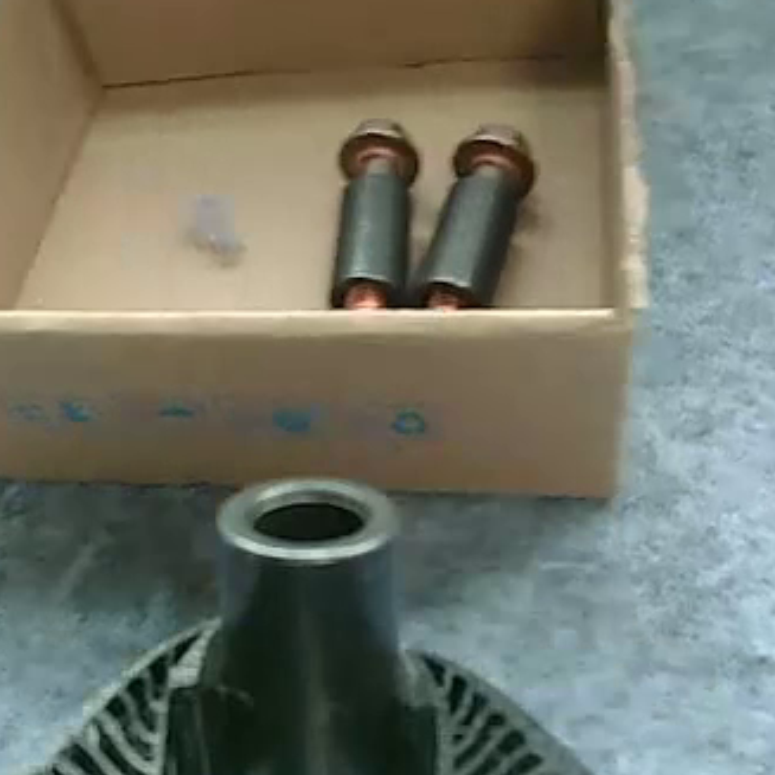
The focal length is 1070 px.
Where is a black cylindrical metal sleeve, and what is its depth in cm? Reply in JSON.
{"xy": [472, 240], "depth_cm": 23.6}
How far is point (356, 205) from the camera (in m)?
0.249
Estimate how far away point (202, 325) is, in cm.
18.4
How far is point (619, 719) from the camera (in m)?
0.186
